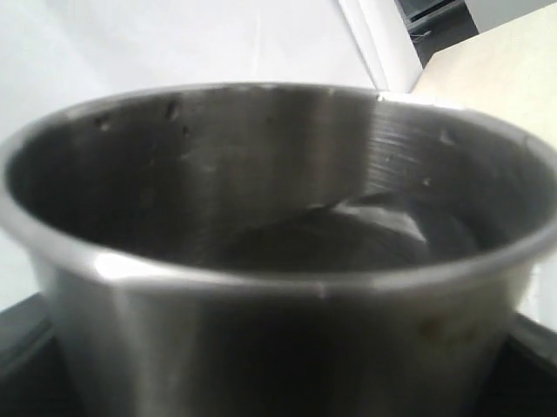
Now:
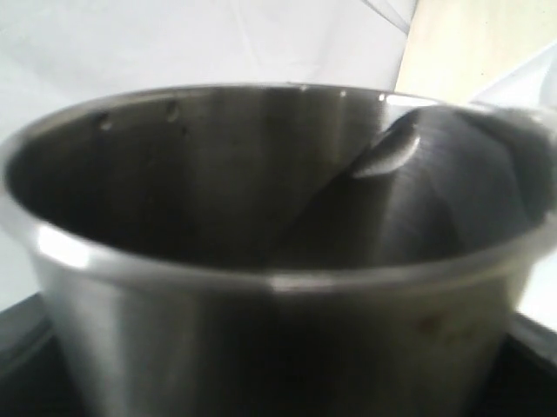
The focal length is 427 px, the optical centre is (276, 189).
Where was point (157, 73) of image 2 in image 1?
[164, 55]
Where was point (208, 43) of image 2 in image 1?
[221, 48]
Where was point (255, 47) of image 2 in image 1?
[262, 69]
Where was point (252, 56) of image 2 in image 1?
[256, 76]
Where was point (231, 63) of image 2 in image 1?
[234, 75]
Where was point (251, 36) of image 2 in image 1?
[262, 58]
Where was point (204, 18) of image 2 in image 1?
[226, 24]
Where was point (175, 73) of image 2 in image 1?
[180, 62]
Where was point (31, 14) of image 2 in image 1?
out of view
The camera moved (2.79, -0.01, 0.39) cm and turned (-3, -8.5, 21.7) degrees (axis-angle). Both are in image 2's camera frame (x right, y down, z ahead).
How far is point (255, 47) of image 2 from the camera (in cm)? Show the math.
In image 1: (262, 69)
Lens distortion: small
Without the rotation = (262, 69) rotated by (3, 8.5, -21.7) degrees = (276, 47)
Disparity in x = 276 - 255 = 21 px
Pixels from centre = 276 - 276 = 0 px
Depth = (focal length * move right - pixels from centre * move ahead) / disparity = (427 * 2.79 - 0 * 0.39) / 21 = (1191.33 - 0) / 21 = 1191.33 / 21 = 56.7 cm
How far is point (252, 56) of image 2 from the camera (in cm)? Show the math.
In image 1: (256, 76)
Lens distortion: small
Without the rotation = (256, 76) rotated by (3, 8.5, -21.7) degrees = (273, 56)
Disparity in x = 273 - 252 = 21 px
Pixels from centre = 273 - 276 = -3 px
Depth = (focal length * move right - pixels from centre * move ahead) / disparity = (427 * 2.79 - (-3) * 0.39) / 21 = (1191.33 - (-1.17)) / 21 = 1192.5 / 21 = 56.8 cm
